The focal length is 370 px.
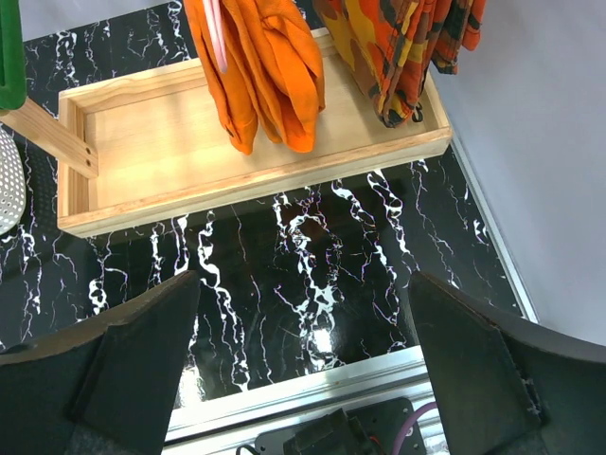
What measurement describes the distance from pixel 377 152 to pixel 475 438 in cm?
45.5

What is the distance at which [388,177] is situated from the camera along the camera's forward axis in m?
0.551

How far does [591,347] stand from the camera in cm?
7.4

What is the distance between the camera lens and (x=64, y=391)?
6.7 centimetres

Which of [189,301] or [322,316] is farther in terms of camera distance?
[322,316]

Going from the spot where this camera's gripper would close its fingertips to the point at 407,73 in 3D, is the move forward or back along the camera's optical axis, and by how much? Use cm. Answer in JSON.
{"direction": "forward", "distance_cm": 23.1}

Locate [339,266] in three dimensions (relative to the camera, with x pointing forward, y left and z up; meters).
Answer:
(0.518, -0.045, -0.049)

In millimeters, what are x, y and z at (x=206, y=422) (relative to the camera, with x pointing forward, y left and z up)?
(467, 127, -242)

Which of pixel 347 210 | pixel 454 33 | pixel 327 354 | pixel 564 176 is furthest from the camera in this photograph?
pixel 347 210

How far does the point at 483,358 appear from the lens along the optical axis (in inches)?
3.47

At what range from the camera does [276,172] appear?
51.5 centimetres

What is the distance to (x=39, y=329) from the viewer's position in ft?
1.724

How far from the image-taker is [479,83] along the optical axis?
47.3cm

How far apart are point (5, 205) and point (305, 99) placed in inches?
19.16

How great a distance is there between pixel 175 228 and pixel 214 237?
63 millimetres

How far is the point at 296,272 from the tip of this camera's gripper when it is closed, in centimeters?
37.3

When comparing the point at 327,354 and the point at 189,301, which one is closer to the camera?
the point at 189,301

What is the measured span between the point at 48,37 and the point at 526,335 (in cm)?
90.0

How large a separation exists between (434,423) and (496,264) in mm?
221

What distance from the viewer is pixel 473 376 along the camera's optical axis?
0.093m

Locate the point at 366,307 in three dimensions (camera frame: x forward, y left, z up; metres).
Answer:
(0.498, -0.081, -0.102)

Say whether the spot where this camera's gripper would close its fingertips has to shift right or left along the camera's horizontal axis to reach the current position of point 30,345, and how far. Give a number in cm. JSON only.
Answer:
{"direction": "left", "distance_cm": 5.6}

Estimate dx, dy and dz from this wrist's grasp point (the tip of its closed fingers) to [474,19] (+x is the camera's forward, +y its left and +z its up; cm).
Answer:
(17.1, -14.9, 20.4)

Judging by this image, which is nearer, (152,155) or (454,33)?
(454,33)

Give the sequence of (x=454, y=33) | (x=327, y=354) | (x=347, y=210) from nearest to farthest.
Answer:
(x=454, y=33)
(x=327, y=354)
(x=347, y=210)

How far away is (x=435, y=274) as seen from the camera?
1.652 feet

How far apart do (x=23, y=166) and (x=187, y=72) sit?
315 millimetres
